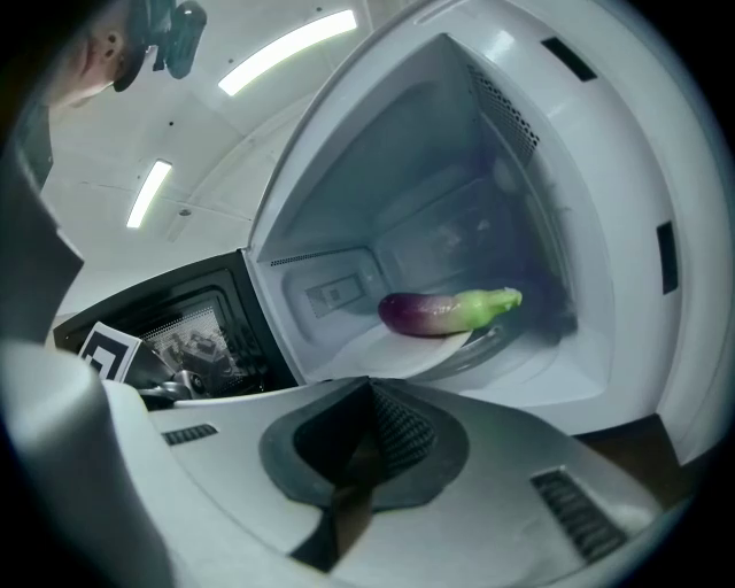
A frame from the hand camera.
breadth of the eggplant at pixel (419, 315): 0.03 metres.
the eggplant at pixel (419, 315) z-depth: 0.16 metres.
